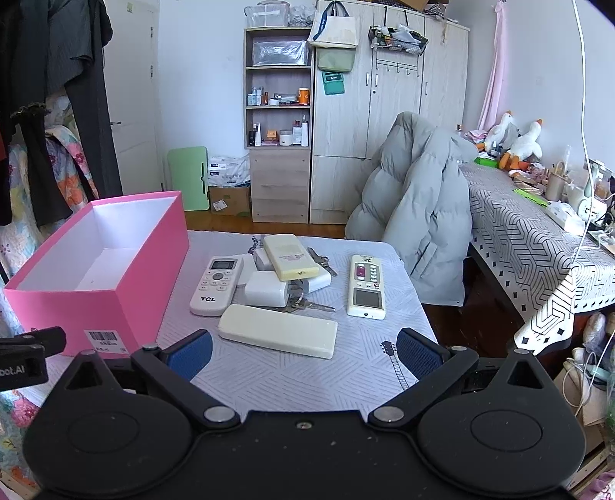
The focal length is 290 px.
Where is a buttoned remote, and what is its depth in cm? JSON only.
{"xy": [366, 285], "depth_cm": 40.7}
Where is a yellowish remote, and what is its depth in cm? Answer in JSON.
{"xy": [290, 256], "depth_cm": 40.6}
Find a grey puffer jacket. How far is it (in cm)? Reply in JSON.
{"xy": [418, 215], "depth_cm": 79.3}
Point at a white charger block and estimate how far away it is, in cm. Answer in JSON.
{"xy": [266, 289], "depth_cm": 37.2}
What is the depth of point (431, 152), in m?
0.749
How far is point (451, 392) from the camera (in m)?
0.065
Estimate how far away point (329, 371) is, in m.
0.297
